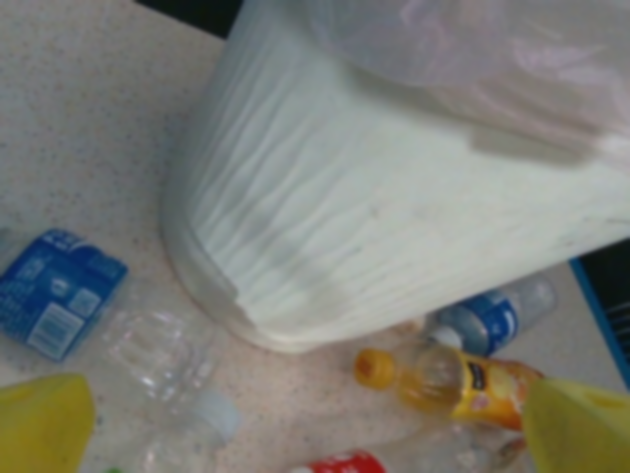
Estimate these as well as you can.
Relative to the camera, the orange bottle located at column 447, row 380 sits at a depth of 35.4 cm.
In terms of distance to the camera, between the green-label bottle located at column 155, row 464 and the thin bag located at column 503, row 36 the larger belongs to the green-label bottle.
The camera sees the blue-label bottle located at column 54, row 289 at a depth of 21.5 cm.
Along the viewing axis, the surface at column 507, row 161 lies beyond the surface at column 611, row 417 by 7.7 cm.
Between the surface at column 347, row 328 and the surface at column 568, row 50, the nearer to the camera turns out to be the surface at column 568, row 50.
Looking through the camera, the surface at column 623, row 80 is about 10.9 cm away.
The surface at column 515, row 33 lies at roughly 10.8 cm from the camera.
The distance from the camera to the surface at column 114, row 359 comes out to 27.1 cm.
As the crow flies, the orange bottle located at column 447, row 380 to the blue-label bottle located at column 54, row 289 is 28.9 cm.
